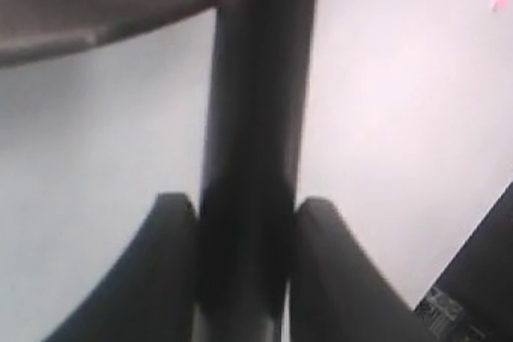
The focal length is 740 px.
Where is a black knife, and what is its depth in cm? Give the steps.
Position in the image: (261, 70)
Opposite edges: (212, 72), (305, 82)
Apparent size = sqrt((305 - 212)**2 + (82 - 72)**2) = 94 px
Physical size ~ 1.4 cm
Depth = focal length * physical size / apparent size = 740 * 1.4 / 94 = 11.0 cm
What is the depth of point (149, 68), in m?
0.15
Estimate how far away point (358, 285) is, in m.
0.09
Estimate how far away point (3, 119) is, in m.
0.12
